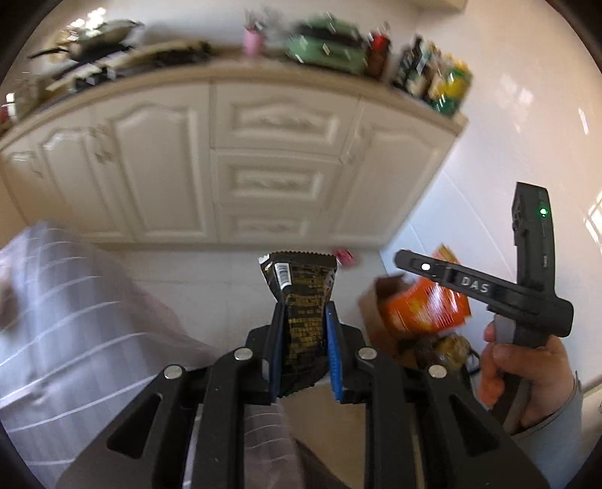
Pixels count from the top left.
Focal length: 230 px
Is the spot at [153, 236] nearer the camera than the black wrapper at [301, 297] is?
nope
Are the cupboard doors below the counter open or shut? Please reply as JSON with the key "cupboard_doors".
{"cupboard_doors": "shut"}
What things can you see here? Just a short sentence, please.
I can see a gripper, a dark wrapper, cream cabinets, bottles, a pan, a striped grey cloth, an orange bag and a hand holding a black device.
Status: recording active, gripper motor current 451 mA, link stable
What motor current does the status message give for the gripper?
451 mA
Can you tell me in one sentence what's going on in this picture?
A gripper holds a dark, shiny wrapper in a kitchen with cream cabinets, while a hand on the right grips a black handheld device.
